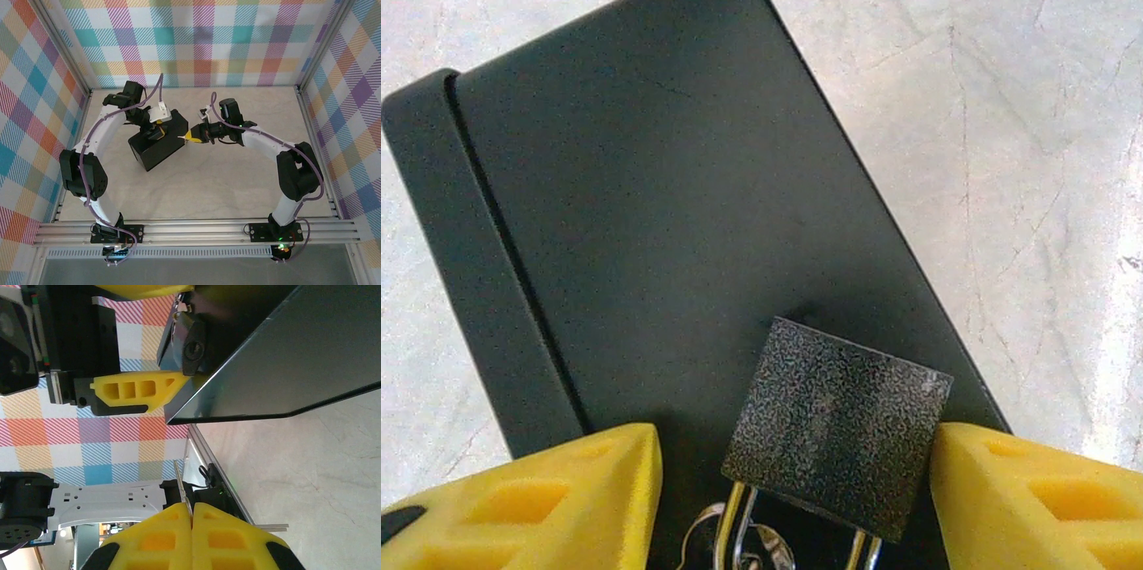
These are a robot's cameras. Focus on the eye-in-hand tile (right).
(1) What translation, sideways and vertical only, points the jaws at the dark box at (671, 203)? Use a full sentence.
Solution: Lining the jaws up with the dark box at (671, 203) requires a translation of 0.025 metres left and 0.036 metres up.
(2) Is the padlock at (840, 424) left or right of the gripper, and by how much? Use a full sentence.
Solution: Centering the tool tip on the padlock at (840, 424) calls for a sideways translation of 0.007 metres right.
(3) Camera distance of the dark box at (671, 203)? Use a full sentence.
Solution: The camera is separated from the dark box at (671, 203) by 0.105 metres.
